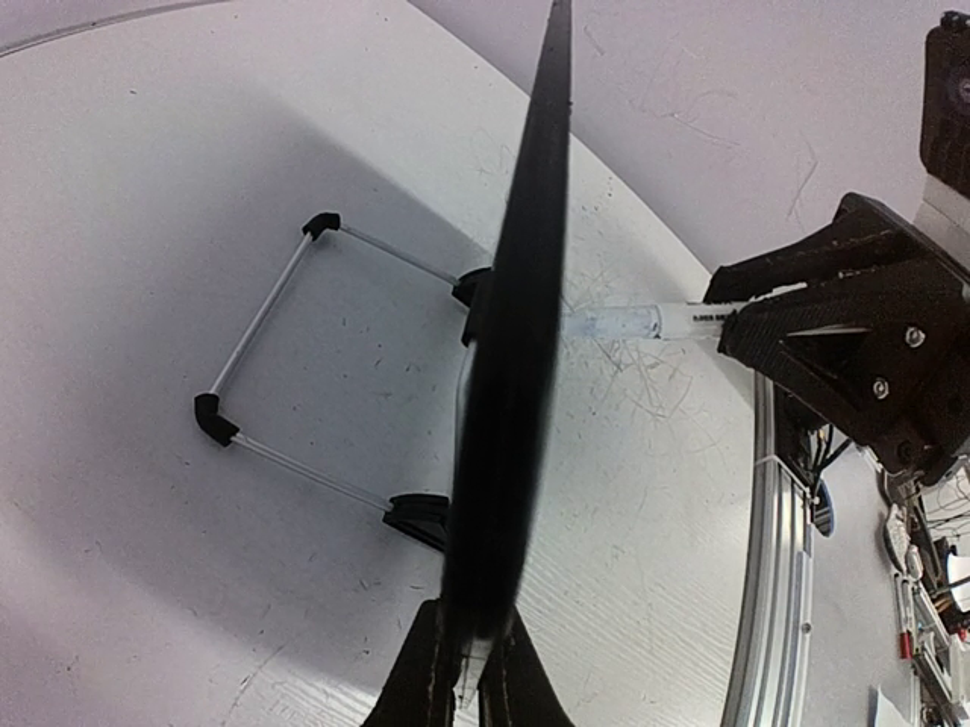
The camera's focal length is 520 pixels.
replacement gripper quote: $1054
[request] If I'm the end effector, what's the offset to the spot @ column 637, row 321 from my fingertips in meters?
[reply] right by 0.044; up by 0.038; forward by 0.062
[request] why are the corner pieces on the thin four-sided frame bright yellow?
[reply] they're not yellow, the corner pieces on that frame are black.
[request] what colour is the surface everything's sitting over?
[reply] it's white or a pale greyish white.
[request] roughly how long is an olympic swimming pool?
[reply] an olympic pool is 50 metres long.
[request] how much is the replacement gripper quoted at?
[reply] it's quoted at $1054.
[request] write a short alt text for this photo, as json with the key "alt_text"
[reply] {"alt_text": "a robot workspace with a long object in the foreground, a thin-rod frame on the table and a gripper holding a tube at the right"}
